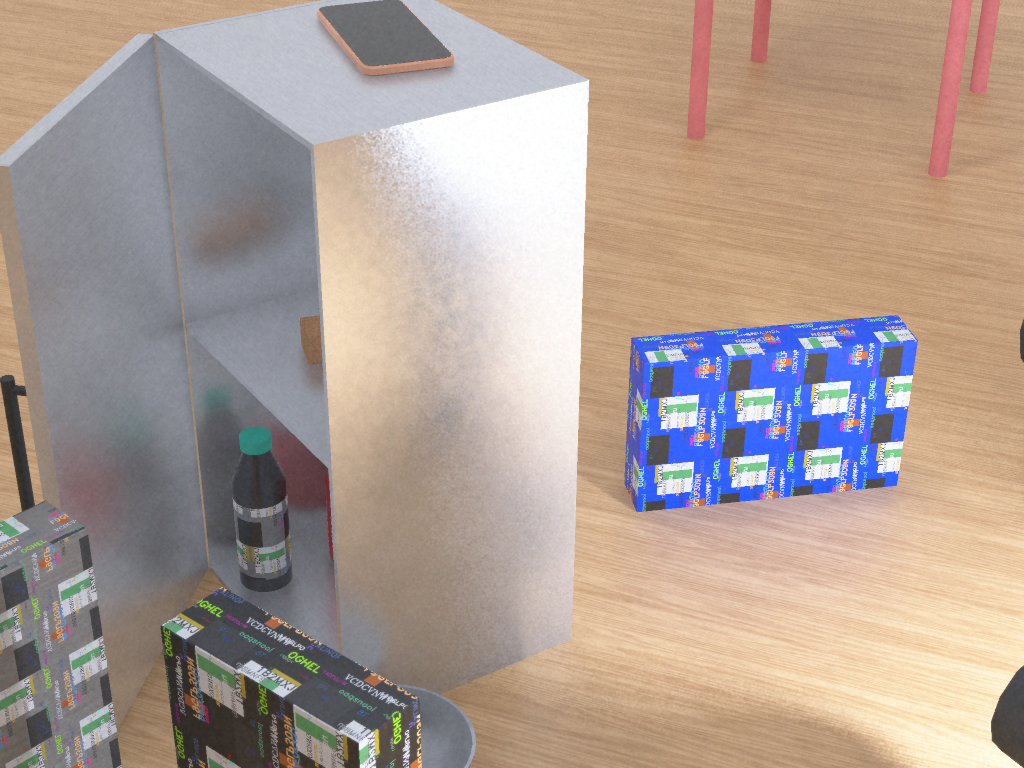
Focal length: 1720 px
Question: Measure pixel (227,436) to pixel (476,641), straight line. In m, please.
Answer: 0.32 m

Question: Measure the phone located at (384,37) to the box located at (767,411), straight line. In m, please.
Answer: 0.61 m

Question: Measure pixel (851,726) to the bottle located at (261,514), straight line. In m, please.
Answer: 0.58 m

